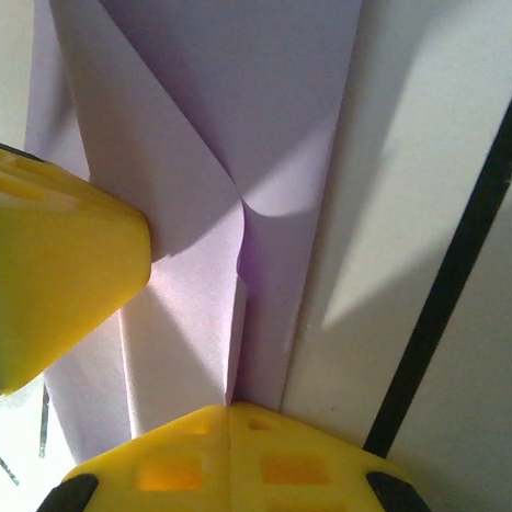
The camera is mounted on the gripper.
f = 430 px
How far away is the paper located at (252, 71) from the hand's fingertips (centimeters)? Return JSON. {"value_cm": 7.2}
